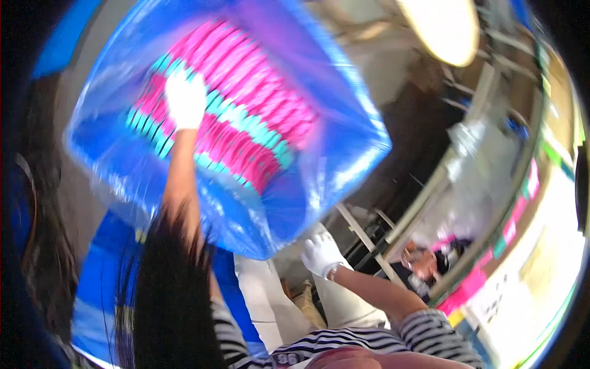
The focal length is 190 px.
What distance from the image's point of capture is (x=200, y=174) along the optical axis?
22.91 inches

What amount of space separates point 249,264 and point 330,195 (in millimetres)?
310

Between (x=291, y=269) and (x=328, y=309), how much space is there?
92.8cm

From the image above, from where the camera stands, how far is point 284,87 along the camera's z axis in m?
0.560

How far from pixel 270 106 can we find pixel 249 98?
0.075 meters

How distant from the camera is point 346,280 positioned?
41.1 centimetres

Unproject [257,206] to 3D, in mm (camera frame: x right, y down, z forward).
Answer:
(-136, 59, 587)

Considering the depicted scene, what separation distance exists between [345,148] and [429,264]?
1.744 feet

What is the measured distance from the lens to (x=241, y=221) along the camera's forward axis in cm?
56.4

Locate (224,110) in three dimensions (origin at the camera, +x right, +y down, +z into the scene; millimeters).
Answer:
(-235, -241, 521)

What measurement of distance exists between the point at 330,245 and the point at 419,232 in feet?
1.057

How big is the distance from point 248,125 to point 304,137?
197mm

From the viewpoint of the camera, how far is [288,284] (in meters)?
1.374

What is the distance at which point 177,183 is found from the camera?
0.854 feet

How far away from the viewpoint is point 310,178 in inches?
20.97

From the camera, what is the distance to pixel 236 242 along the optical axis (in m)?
0.520

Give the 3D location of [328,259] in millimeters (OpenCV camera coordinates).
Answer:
(75, 195, 490)

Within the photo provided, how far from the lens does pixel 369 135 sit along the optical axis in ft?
1.618
